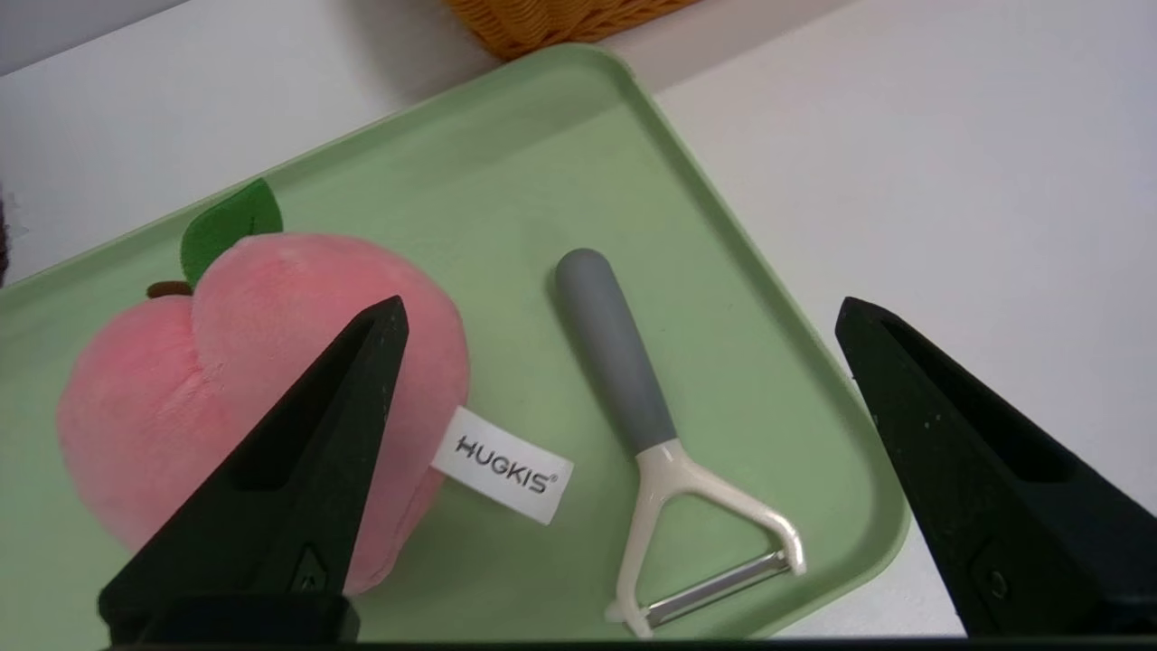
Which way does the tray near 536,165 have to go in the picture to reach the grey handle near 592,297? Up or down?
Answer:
down
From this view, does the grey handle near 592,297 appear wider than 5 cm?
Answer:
Nope.
